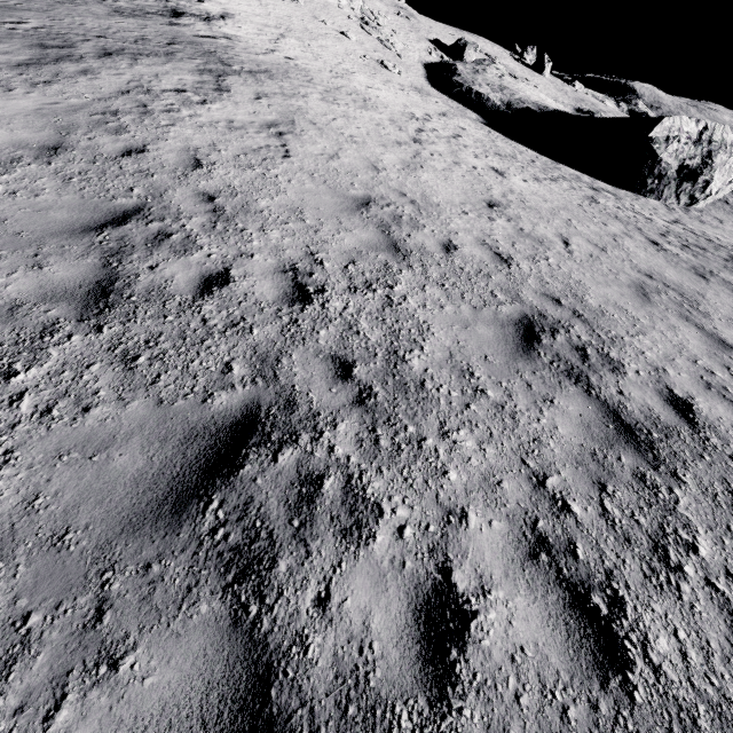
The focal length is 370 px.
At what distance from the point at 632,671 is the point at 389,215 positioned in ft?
22.4

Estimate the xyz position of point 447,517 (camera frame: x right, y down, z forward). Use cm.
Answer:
(61, 114, 278)

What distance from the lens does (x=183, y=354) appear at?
3.58m

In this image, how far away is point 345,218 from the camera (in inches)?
255

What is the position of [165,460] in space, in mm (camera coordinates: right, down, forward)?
(-1512, 711, 2758)

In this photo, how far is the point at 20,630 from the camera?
1.94m

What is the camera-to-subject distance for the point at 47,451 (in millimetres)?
2686

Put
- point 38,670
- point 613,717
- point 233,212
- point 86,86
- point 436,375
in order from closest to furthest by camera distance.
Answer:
point 38,670, point 613,717, point 436,375, point 233,212, point 86,86

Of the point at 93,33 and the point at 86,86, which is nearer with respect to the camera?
the point at 86,86

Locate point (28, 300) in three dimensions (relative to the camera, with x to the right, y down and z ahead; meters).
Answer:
(-3.41, -0.66, 3.70)

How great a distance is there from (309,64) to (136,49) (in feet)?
30.0

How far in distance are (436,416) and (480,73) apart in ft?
130

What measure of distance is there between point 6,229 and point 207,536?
188 inches

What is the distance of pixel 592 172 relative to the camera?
89.8 feet

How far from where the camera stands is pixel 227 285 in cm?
443

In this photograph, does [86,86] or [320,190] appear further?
[86,86]

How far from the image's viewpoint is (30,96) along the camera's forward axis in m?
7.02

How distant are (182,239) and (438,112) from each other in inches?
868

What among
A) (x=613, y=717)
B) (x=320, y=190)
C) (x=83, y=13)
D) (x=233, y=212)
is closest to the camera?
(x=613, y=717)

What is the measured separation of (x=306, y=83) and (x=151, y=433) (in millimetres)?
15600

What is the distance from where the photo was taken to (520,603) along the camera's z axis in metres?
2.42

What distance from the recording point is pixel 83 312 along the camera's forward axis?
3723 millimetres

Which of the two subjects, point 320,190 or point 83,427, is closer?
point 83,427
